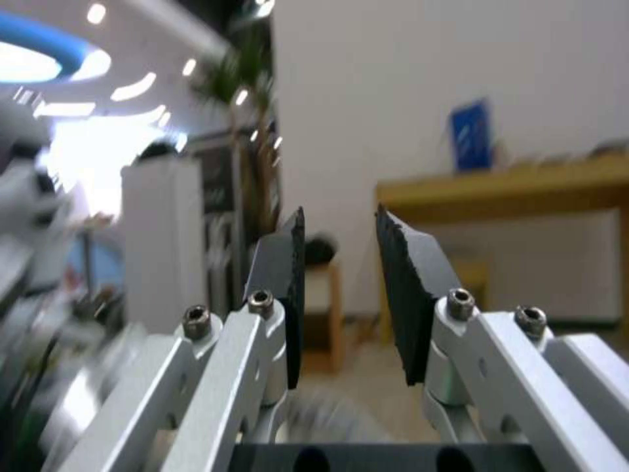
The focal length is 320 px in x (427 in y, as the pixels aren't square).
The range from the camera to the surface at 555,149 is 2.0 metres.
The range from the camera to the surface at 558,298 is 2.0 metres.
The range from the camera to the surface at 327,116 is 2.7 metres.
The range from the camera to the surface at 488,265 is 2.2 metres.
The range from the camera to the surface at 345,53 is 2.6 metres.
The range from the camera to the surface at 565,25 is 2.0 metres.
